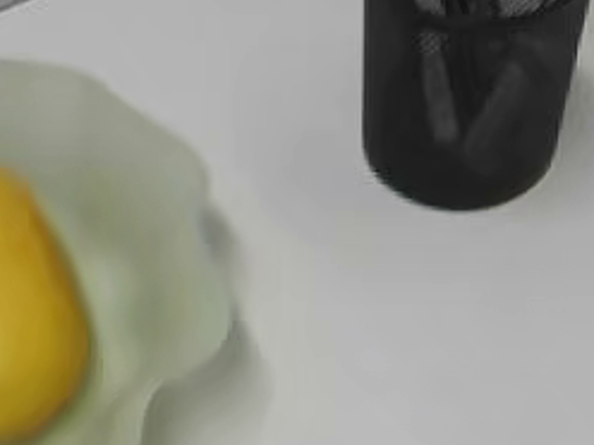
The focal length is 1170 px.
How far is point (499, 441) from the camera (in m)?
0.41
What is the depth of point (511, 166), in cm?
43.7
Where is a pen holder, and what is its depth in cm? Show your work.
Pixel: (465, 82)
Edges: (365, 37), (578, 37)
Span in pixels = 578 - 365 = 213 px
Actual span ≈ 7.1 cm
Distance = focal length × actual span / span in pixels = 1170 × 7.1 / 213 = 39.0 cm
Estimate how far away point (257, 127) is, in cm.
48.8
